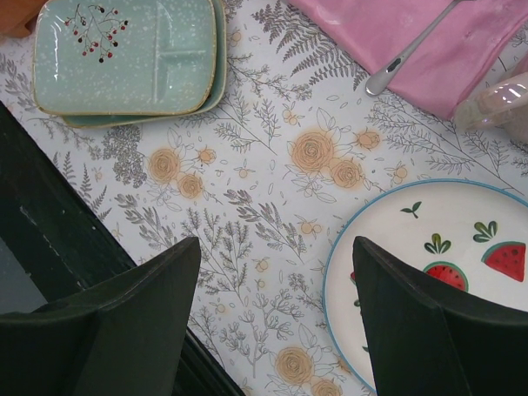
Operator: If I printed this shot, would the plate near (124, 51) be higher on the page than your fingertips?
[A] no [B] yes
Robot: B
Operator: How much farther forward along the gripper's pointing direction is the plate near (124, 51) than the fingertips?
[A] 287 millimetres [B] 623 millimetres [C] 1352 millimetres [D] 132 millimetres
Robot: A
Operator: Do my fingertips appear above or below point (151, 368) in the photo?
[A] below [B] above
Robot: B
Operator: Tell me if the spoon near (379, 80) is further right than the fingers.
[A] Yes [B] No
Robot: A
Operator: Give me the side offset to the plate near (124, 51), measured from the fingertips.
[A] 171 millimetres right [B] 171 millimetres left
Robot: B
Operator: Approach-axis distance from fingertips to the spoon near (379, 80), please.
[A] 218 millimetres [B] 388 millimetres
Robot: A
